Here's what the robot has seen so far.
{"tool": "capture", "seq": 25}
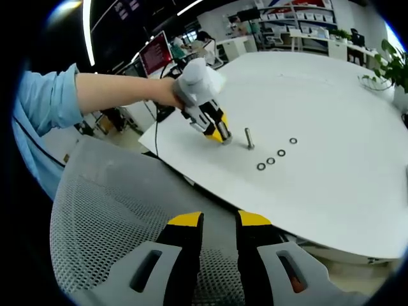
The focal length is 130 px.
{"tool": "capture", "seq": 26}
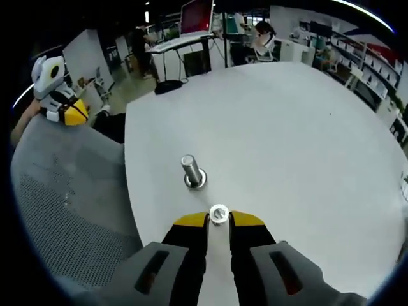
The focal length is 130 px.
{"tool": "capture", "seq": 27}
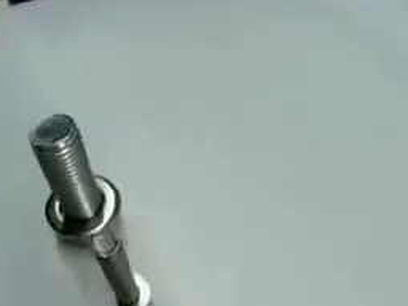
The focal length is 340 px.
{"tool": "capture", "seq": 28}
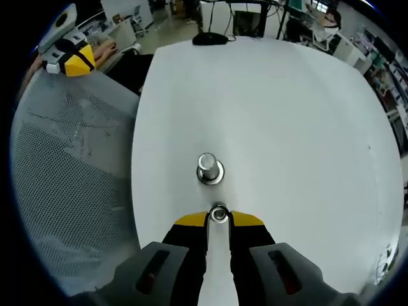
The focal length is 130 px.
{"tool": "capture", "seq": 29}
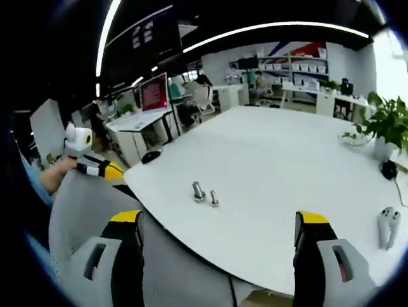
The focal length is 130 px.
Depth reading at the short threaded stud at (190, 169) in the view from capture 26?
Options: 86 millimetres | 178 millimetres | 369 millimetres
178 millimetres
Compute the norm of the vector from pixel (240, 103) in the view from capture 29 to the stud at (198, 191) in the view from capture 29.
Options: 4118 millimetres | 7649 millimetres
4118 millimetres
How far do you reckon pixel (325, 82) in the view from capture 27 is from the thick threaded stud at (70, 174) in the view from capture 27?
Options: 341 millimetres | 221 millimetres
221 millimetres
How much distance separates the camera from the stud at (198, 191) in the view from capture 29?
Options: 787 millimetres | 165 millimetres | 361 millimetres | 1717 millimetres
361 millimetres
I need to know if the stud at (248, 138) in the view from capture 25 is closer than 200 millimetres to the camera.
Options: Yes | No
No
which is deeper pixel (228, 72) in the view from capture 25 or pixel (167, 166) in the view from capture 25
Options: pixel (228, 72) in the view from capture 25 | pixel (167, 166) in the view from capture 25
pixel (228, 72) in the view from capture 25
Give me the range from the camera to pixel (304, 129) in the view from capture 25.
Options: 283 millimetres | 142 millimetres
283 millimetres
